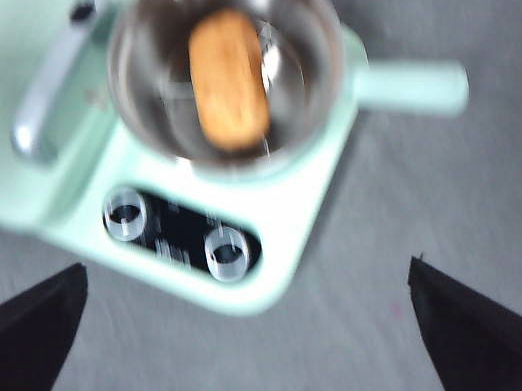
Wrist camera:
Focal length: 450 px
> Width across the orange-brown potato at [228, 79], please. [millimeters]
About 45 millimeters.
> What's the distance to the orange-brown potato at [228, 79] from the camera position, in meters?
Around 0.290 meters.
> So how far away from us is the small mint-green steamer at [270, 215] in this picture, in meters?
0.359 meters or so.
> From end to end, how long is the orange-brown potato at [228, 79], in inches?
3.8 inches.
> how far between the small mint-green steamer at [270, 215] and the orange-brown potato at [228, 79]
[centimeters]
Roughly 12.1 centimeters in a straight line.
